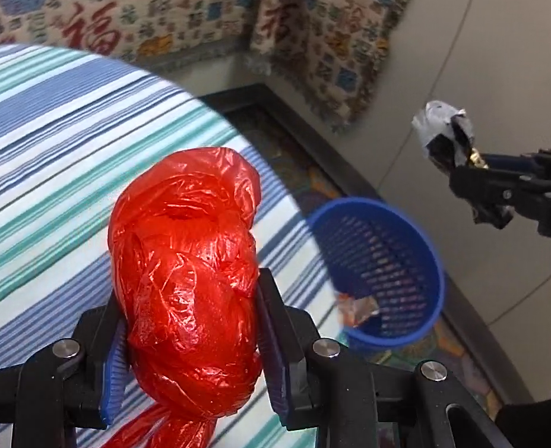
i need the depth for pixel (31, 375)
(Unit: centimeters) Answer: Maybe 6.1 centimeters.
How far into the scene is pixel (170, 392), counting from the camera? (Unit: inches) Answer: Estimated at 3.3 inches.
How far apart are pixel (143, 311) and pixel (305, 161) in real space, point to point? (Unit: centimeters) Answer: About 93.0 centimeters.
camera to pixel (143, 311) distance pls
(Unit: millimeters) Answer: That's 83 millimeters.
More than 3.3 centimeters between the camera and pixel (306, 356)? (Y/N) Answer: Y
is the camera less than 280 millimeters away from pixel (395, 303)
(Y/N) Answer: N
